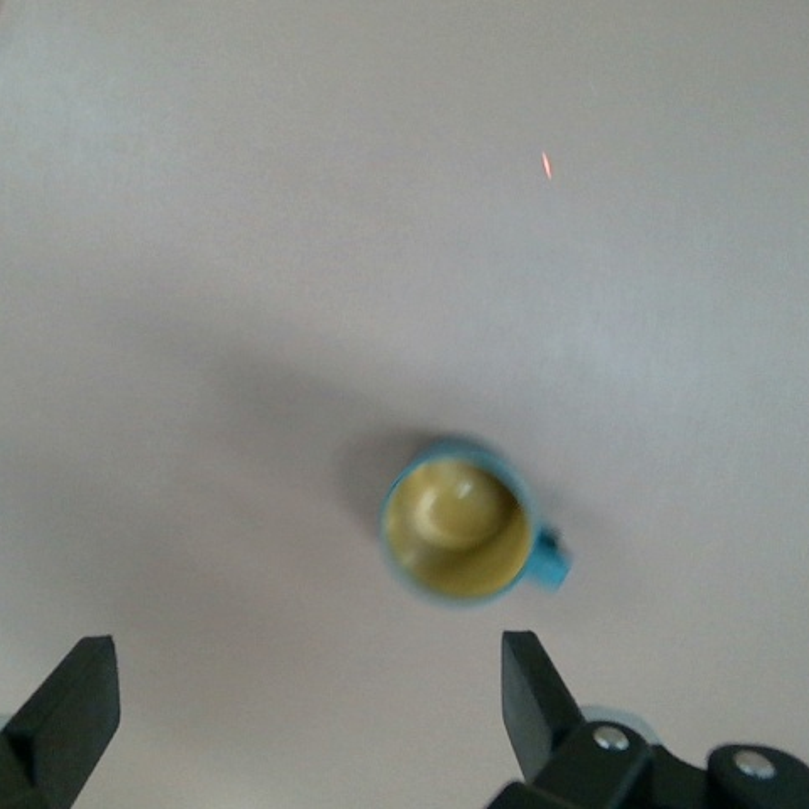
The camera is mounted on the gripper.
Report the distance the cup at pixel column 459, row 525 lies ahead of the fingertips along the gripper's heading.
26.0 centimetres
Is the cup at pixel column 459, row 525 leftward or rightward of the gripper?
right
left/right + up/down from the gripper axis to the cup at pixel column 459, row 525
right: 8.3 centimetres, then down: 4.8 centimetres
